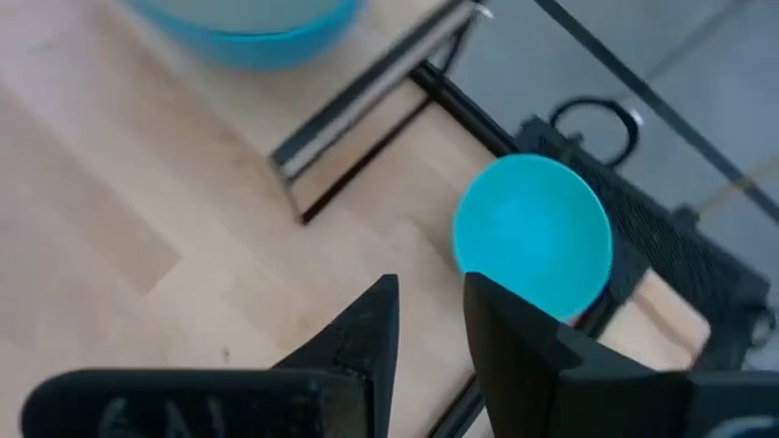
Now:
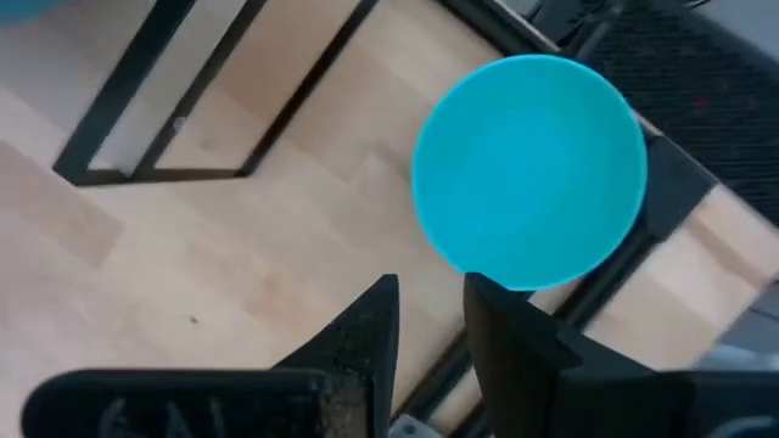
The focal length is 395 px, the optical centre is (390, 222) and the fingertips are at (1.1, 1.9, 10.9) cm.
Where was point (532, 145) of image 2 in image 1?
[529, 223]
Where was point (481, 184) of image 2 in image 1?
[493, 249]
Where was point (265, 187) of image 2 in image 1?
[315, 237]
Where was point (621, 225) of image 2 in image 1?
[593, 288]
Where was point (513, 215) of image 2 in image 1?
[514, 274]
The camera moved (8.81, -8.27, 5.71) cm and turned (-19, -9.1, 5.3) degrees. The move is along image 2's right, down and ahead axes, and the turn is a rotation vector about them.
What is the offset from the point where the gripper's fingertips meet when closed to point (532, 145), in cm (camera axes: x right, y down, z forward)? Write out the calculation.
Same point in image 1: (529, 223)
Lens distortion: small
Corrected for the turn = (529, 223) rotated by (19, 9.1, -5.3) degrees = (610, 63)
Disparity in y = 63 − 145 = -82 px
Pixels from centre = 63 − 222 = -159 px
Depth = (focal length × move down − pixels from centre × move ahead) / disparity = (395 × (-8.27) − (-159) × 5.71) / (-82) = (-3266.65 − (-907.89)) / (-82) = -2358.76 / (-82) = 28.8 cm
Right of the camera = (x − centre x) × depth / focal length = (532 − 390) × 28.8 / 395 = 10.4 cm
Down from the camera = (y − centre y) × depth / focal length = (145 − 222) × 28.8 / 395 = -5.6 cm
Offset = (right, down, depth) − fingertips = (10.4, -5.6, 28.8) − (1.1, 1.9, 10.9) = (9.3, -7.5, 17.9) cm
Is that point where the fingertips would close? no
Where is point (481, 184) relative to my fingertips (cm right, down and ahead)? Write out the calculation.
Same point in image 1: (493, 249)
Lens distortion: small
Corrected for the turn = (493, 249) rotated by (19, 9.1, -5.3) degrees = (565, 99)
Disparity in y = 99 − 184 = -85 px
Pixels from centre = 99 − 222 = -123 px
Depth = (focal length × move down − pixels from centre × move ahead) / disparity = (395 × (-8.27) − (-123) × 5.71) / (-85) = (-3266.65 − (-702.33)) / (-85) = -2564.32 / (-85) = 30.2 cm
Right of the camera = (x − centre x) × depth / focal length = (481 − 390) × 30.2 / 395 = 7.0 cm
Down from the camera = (y − centre y) × depth / focal length = (184 − 222) × 30.2 / 395 = -2.9 cm
Offset = (right, down, depth) − fingertips = (7.0, -2.9, 30.2) − (1.1, 1.9, 10.9) = (5.9, -4.8, 19.3) cm
Is that point where the fingertips would close? no
